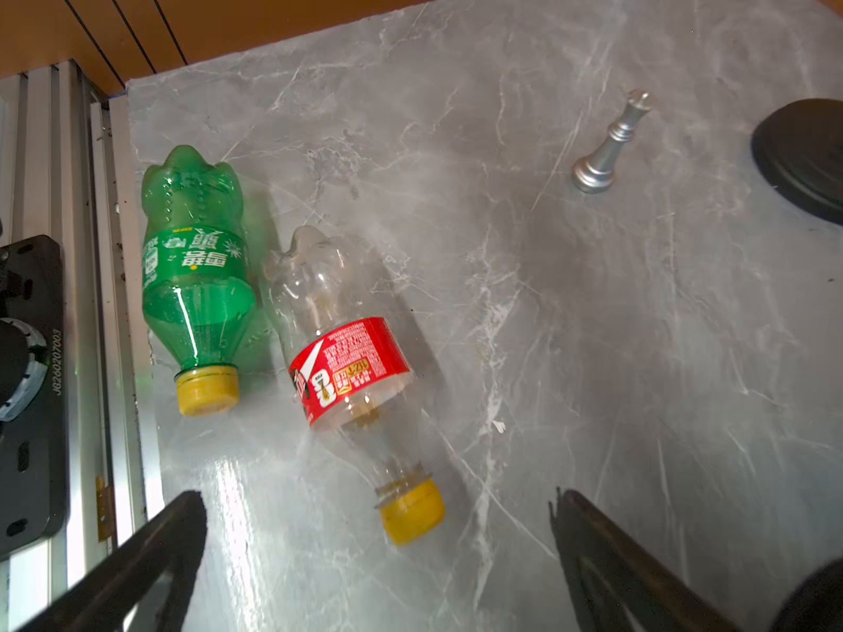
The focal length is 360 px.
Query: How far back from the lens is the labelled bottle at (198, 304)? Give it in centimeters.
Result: About 19.2cm.
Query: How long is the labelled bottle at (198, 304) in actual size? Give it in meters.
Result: Looks like 0.155m.
